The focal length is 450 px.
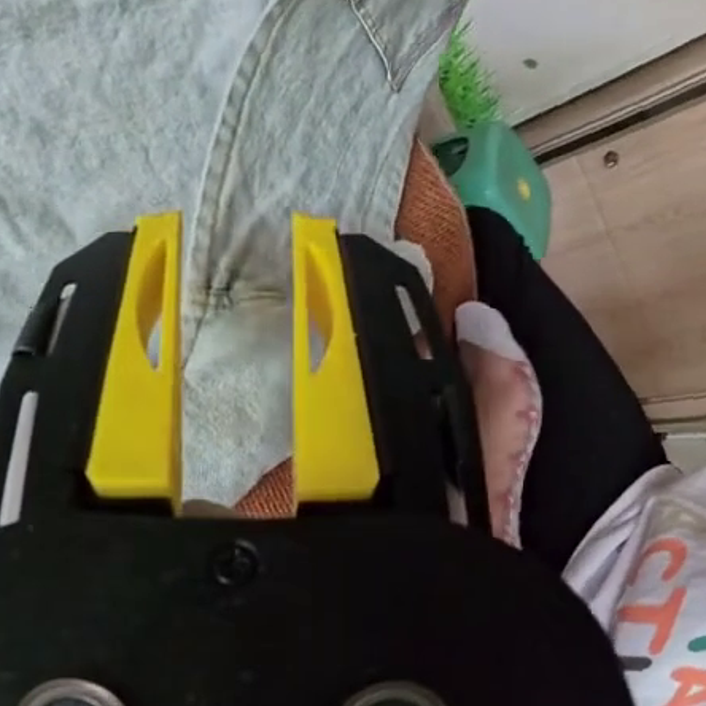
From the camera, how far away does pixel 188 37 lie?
26.3 centimetres

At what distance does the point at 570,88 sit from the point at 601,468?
1265mm

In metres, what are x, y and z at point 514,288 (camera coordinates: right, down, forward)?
(0.201, -0.070, 0.549)

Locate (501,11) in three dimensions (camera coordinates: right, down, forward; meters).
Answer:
(0.558, -1.043, 1.164)

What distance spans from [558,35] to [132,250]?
1.545 meters

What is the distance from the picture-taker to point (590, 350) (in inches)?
19.90

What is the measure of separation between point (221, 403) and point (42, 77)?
242 mm

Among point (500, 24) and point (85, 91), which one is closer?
point (85, 91)

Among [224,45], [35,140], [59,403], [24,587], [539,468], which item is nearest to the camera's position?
[24,587]

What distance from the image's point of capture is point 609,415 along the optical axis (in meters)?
0.468

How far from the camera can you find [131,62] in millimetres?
236

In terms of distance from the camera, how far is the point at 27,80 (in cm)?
19.0

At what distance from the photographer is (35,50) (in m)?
0.191

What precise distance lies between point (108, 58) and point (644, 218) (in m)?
1.578

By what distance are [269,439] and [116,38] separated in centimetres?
29.7

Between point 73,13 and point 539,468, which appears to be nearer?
point 73,13

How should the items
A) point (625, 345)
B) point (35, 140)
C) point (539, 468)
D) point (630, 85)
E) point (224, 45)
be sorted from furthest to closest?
point (625, 345)
point (630, 85)
point (539, 468)
point (224, 45)
point (35, 140)

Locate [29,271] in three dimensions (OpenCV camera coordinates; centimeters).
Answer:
(-17.7, -3.6, 20.2)

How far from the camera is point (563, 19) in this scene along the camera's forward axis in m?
1.075

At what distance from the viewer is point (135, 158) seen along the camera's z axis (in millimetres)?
244

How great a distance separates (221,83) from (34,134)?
150 millimetres

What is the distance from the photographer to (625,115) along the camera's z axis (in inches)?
46.71
